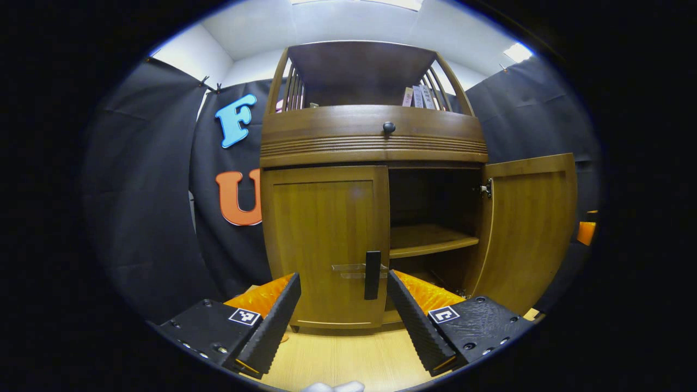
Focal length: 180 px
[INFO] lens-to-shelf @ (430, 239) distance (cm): 43.3
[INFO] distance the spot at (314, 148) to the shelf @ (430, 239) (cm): 40.2
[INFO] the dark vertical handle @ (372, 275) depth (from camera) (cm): 34.3
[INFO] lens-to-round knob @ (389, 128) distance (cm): 33.7
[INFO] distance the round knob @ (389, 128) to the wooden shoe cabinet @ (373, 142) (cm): 5.0
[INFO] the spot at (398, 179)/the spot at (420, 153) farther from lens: spot at (398, 179)
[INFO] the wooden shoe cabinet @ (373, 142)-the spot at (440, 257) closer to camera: wooden shoe cabinet @ (373, 142)
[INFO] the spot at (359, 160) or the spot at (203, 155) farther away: spot at (203, 155)
